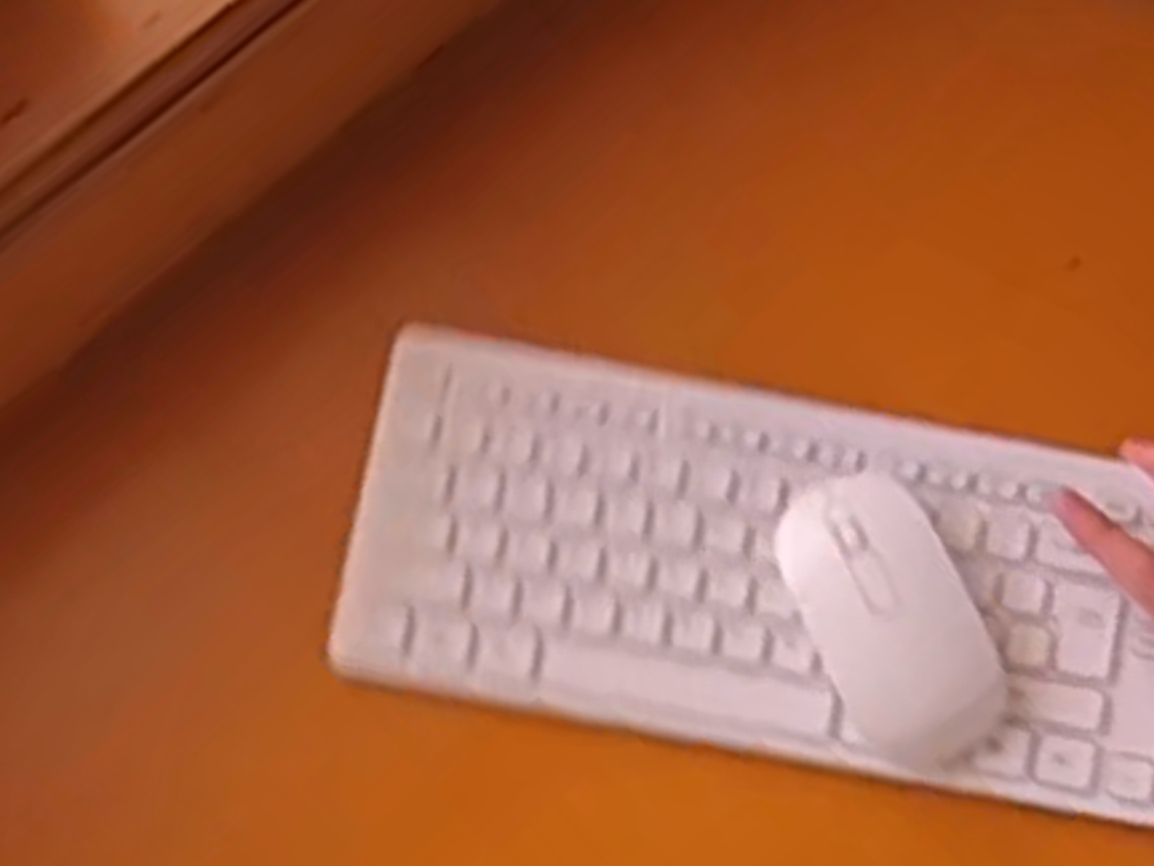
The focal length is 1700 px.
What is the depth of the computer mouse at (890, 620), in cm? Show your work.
Edge pixels: (825, 478), (953, 762)
Actual size ≈ 11.4 cm
Apparent size = √((953 − 825)² + (762 − 478)²) = 312 px
Distance = focal length × actual size ÷ apparent size = 1700 × 11.4 ÷ 312 = 62.1 cm
